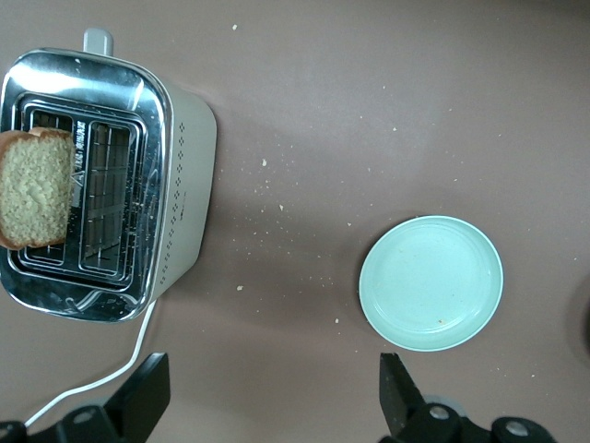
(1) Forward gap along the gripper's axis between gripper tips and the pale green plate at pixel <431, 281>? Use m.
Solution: Roughly 0.35 meters.
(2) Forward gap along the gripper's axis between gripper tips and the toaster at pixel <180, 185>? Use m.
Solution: Roughly 0.20 meters.
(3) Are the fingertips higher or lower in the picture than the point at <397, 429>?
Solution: The fingertips are higher in the picture.
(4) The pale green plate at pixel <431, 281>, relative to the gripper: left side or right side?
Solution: It's right for the pale green plate at pixel <431, 281>.
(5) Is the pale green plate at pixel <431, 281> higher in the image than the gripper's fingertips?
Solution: Yes.
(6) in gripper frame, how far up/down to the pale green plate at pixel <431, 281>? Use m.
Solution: In the gripper frame, the vertical correction needed to align with the pale green plate at pixel <431, 281> is 0.05 meters down.
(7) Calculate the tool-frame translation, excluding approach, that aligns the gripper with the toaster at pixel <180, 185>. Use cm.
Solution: The sideways and vertical offset from the gripper's axis to the toaster at pixel <180, 185> is 11 centimeters to the left and 9 centimeters up.
